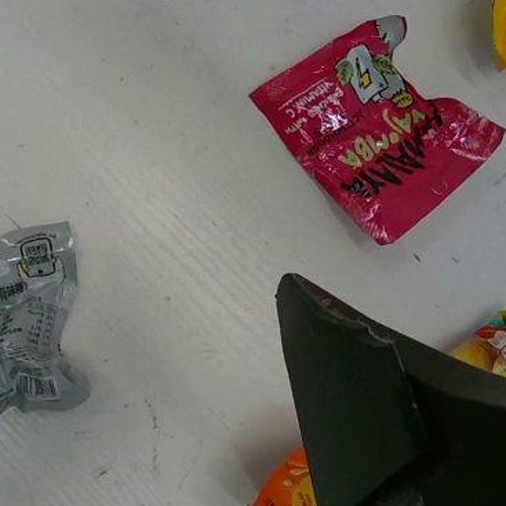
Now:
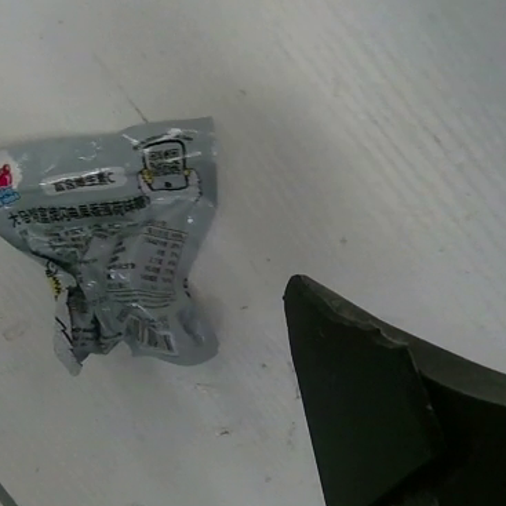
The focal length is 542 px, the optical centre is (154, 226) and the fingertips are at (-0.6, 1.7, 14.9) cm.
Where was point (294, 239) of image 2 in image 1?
[134, 302]
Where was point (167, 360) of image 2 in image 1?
[50, 409]
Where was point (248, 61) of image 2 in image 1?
[89, 183]
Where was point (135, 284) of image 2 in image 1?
[22, 343]
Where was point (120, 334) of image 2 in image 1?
[12, 390]
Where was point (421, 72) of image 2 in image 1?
[197, 183]
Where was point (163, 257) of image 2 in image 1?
[41, 325]
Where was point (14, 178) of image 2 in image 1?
out of view
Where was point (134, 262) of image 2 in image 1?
[21, 327]
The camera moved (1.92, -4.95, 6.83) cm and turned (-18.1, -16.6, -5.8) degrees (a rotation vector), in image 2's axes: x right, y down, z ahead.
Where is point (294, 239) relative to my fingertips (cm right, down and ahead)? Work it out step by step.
Match in image 1: (134, 302)
Lens distortion: small
Corrected for the turn = (134, 302) rotated by (18.1, 16.6, 5.8) degrees = (297, 134)
Shift in y = 134 - 239 = -105 px
Pixels from centre = 134 - 226 = -92 px
Depth = (focal length * move down - pixels from centre * move ahead) / shift = (542 * (-4.95) - (-92) * 6.83) / (-105) = (-2682.9 - (-628.36)) / (-105) = -2054.54 / (-105) = 19.6 cm
Right of the camera = (x - centre x) * depth / focal length = (294 - 154) * 19.6 / 542 = 5.1 cm
Down from the camera = (y - centre y) * depth / focal length = (239 - 226) * 19.6 / 542 = 0.5 cm
From the fingertips = (right, down, depth) - fingertips = (5.1, 0.5, 19.6) - (-0.6, 1.7, 14.9) = (5.7, -1.2, 4.7) cm
Between the fingers? no
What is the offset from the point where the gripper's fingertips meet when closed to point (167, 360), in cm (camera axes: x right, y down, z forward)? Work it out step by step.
Match in image 1: (50, 409)
Lens distortion: small
Corrected for the turn = (50, 409) rotated by (18.1, 16.6, 5.8) degrees = (202, 226)
Shift in y = 226 - 360 = -134 px
Pixels from centre = 226 - 226 = 0 px
Depth = (focal length * move down - pixels from centre * move ahead) / shift = (542 * (-4.95) - 0 * 6.83) / (-134) = (-2682.9 - 0) / (-134) = -2682.9 / (-134) = 20.0 cm
Right of the camera = (x - centre x) * depth / focal length = (167 - 154) * 20.0 / 542 = 0.5 cm
Down from the camera = (y - centre y) * depth / focal length = (360 - 226) * 20.0 / 542 = 4.9 cm
From the fingertips = (right, down, depth) - fingertips = (0.5, 4.9, 20.0) - (-0.6, 1.7, 14.9) = (1.1, 3.2, 5.1) cm
Between the fingers? no
